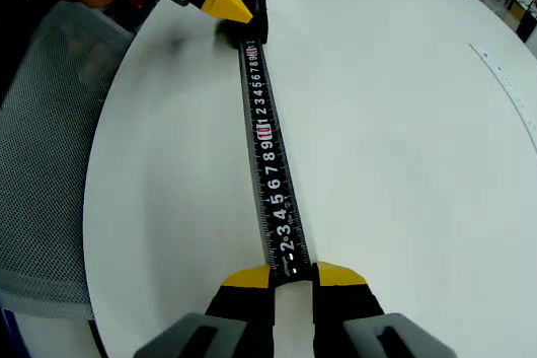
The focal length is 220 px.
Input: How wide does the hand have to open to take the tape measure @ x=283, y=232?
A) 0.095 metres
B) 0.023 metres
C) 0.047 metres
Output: B
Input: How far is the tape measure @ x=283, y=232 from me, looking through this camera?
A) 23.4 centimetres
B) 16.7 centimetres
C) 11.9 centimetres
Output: C
